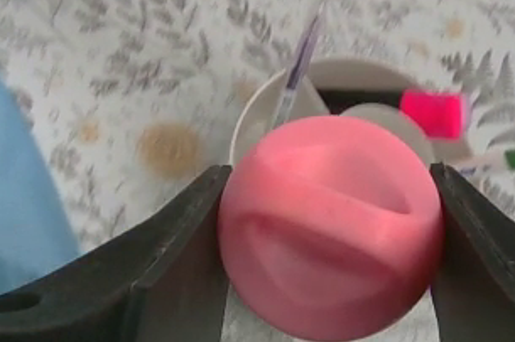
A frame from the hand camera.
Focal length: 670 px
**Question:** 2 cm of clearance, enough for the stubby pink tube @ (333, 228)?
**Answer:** No

